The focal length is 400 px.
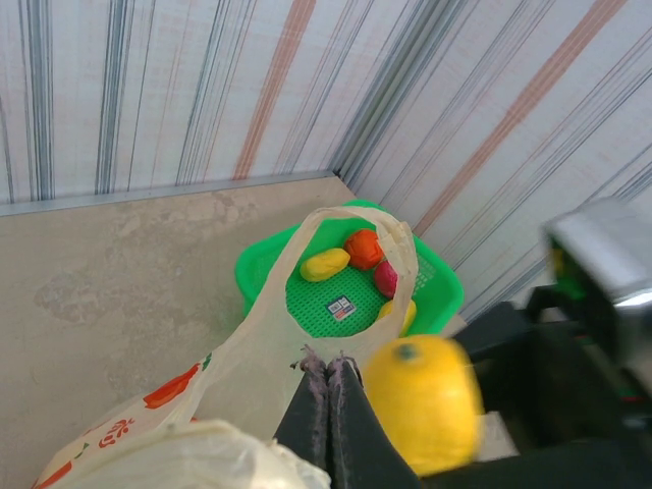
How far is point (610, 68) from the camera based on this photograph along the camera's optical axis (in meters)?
0.61

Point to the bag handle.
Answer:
(260, 311)

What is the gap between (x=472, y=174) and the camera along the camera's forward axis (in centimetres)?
79.9

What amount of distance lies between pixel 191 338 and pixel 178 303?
0.189 feet

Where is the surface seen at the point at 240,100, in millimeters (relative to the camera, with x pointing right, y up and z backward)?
(-140, 245, -684)

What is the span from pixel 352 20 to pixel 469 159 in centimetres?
34.5

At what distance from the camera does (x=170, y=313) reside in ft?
1.76

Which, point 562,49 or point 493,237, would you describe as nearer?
point 562,49

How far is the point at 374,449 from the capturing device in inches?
2.41

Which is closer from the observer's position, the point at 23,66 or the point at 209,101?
the point at 23,66

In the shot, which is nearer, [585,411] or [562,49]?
[585,411]

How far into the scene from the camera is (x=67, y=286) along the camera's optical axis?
50.1 cm

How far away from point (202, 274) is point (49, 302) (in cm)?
19.7

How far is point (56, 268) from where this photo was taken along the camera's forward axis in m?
0.51

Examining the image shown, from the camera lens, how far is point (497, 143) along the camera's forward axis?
753mm

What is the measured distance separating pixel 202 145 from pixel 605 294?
0.69 metres

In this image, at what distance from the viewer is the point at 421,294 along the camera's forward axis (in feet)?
2.41

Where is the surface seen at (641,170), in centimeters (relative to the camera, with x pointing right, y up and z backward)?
(49.8, 11.1, -61.2)
